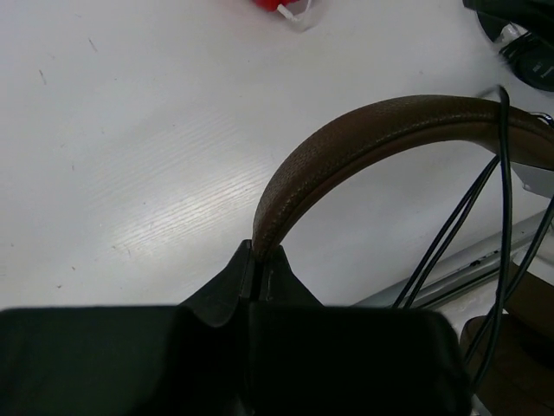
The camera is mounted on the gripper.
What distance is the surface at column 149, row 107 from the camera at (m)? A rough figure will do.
~0.37 m

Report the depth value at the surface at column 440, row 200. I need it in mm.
~371 mm

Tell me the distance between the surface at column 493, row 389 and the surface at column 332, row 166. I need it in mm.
~142 mm

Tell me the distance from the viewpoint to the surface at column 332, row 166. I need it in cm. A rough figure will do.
~11 cm

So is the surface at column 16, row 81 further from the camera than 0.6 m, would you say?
no

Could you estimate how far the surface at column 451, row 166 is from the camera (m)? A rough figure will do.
~0.37 m

